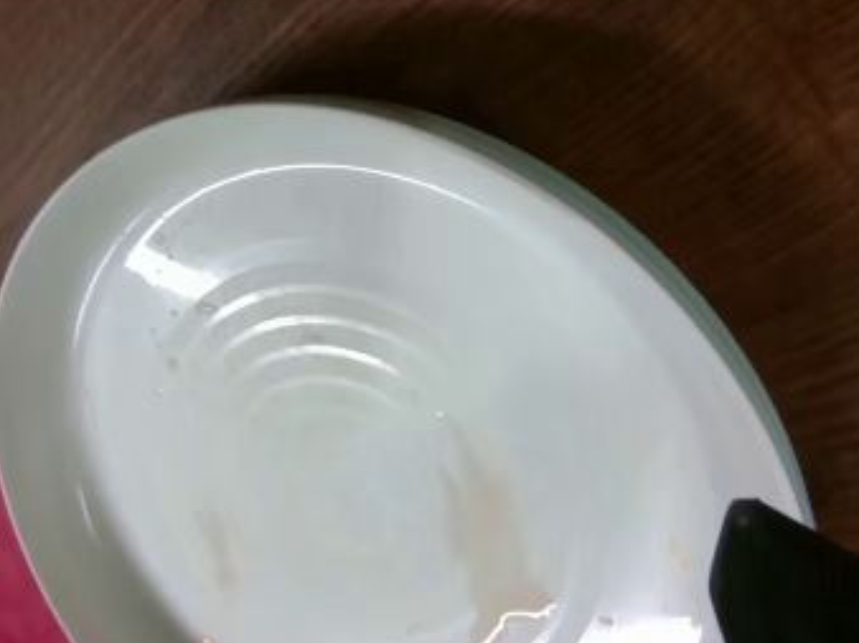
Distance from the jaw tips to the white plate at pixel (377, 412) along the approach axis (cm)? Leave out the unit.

8.0

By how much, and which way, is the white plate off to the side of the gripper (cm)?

1.3 right

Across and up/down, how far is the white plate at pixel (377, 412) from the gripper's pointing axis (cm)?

1.3 right, then 4.3 down

